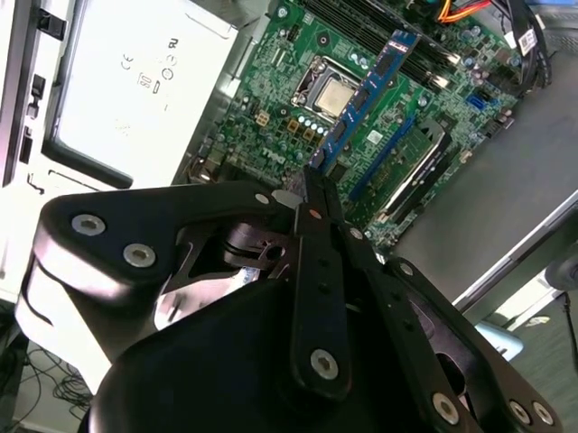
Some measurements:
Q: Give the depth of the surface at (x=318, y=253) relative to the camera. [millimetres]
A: Somewhere near 96 mm.
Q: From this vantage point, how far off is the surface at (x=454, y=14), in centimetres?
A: Depth: 28.2 cm.
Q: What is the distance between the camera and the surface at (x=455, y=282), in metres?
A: I'd say 0.302 m.
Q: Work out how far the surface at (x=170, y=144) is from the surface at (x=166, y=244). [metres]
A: Just about 0.166 m.
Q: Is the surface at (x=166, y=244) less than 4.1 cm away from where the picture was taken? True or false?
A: false
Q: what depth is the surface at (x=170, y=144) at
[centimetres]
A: Approximately 22.8 cm.
